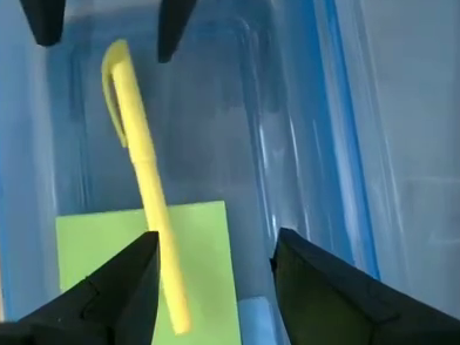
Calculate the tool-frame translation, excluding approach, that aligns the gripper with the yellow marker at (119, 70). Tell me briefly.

It's 0.039 m to the left and 0.042 m up.

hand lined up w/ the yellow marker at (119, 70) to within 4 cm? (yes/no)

no

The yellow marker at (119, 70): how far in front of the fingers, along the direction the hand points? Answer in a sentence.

The forward distance from the fingertips along the tool axis to the yellow marker at (119, 70) is 0.085 m.

